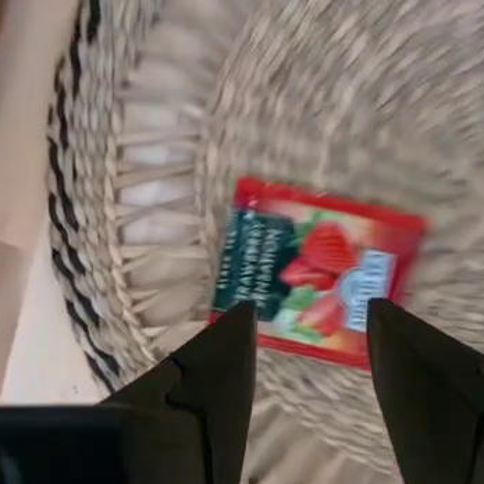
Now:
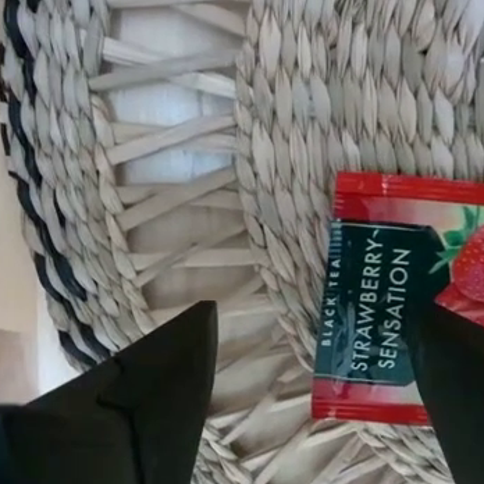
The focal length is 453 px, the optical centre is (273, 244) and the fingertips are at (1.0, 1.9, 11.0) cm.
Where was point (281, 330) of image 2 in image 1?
[204, 272]
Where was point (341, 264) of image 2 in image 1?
[236, 235]
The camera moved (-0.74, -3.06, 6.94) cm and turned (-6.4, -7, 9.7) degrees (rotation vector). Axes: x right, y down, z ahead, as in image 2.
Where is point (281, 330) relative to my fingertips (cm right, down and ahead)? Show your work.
Same point in image 1: (204, 272)
Lens distortion: small
Corrected for the turn = (204, 272) rotated by (6.4, 7, -9.7) degrees = (261, 228)
Shift in y = 228 - 330 = -102 px
Pixels from centre = 228 - 244 = -16 px
Depth = (focal length * move down - pixels from centre * move ahead) / shift = (453 * (-3.06) - (-16) * 6.94) / (-102) = (-1386.18 - (-111.04)) / (-102) = -1275.14 / (-102) = 12.5 cm
Right of the camera = (x - centre x) * depth / focal length = (281 - 273) * 12.5 / 453 = 0.2 cm
Down from the camera = (y - centre y) * depth / focal length = (330 - 244) * 12.5 / 453 = 2.4 cm
From the fingertips = (right, down, depth) - fingertips = (0.2, 2.4, 12.5) - (1.0, 1.9, 11.0) = (-0.8, 0.5, 1.5) cm
Between the fingers? maybe
